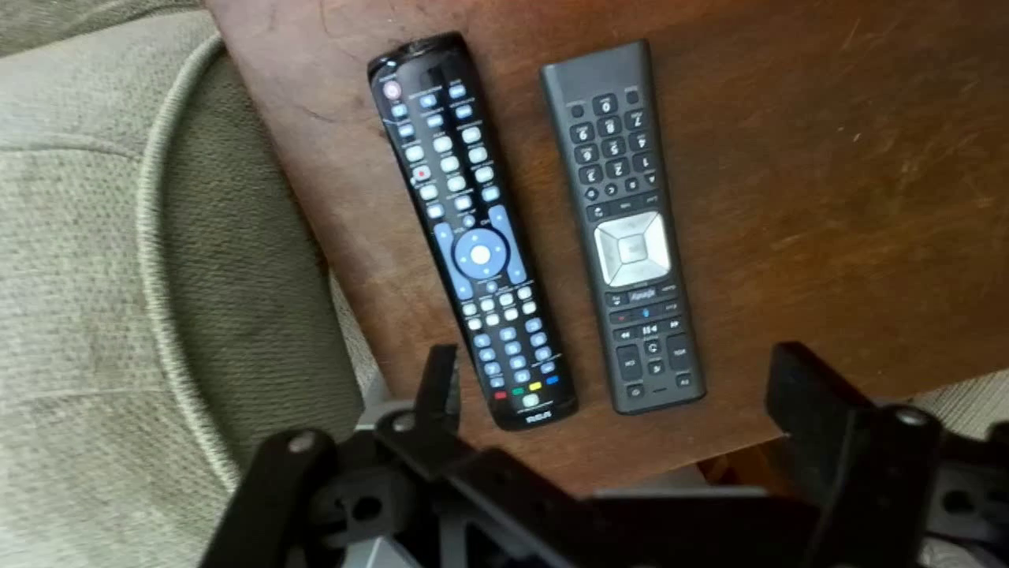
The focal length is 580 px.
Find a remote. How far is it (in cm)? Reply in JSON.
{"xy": [597, 85], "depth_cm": 28.3}
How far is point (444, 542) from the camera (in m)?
0.098
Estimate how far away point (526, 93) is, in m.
0.298
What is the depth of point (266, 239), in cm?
28.8
